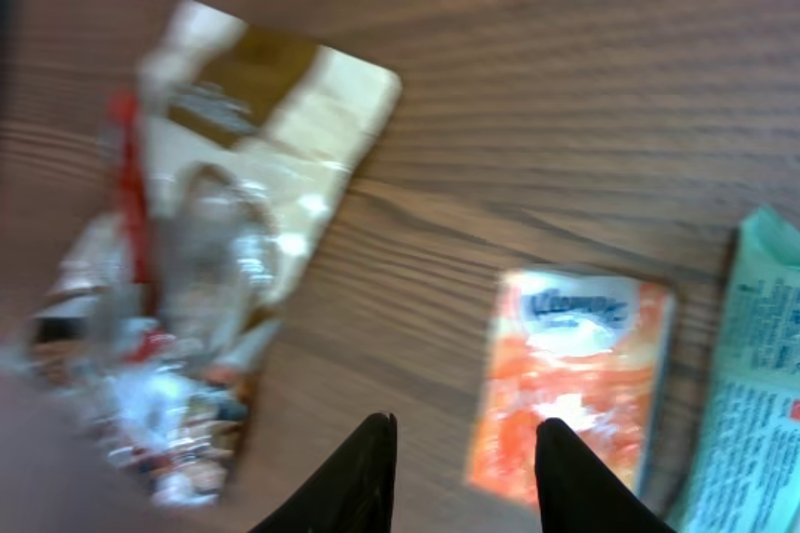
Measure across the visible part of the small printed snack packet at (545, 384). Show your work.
Real span ≈ 5.0 cm
Opposite edges: (487, 374), (655, 404)
Span in the image = √((655 − 487)² + (404 − 374)²) = 171 px
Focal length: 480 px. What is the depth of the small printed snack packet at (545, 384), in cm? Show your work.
Distance = focal length × real span ÷ span in the image = 480 × 5.0 ÷ 171 = 14.0 cm
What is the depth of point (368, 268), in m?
0.207
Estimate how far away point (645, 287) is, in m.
0.134
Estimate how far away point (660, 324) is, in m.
0.132
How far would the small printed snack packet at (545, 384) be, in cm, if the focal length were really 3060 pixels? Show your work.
Distance = focal length × real span ÷ span in the image = 3060 × 5.0 ÷ 171 = 89.5 cm
